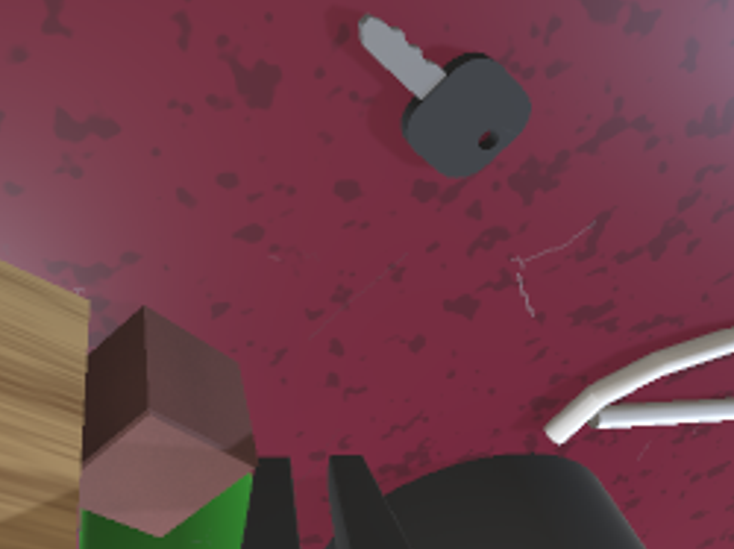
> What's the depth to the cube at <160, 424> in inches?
From the lens, the cube at <160, 424> is about 4.2 inches away.
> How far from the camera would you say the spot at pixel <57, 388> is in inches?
The spot at pixel <57, 388> is at a depth of 3.9 inches.
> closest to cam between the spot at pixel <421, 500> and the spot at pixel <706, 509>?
Looking at the spot at pixel <421, 500> and the spot at pixel <706, 509>, what sits nearer the lens is the spot at pixel <421, 500>.
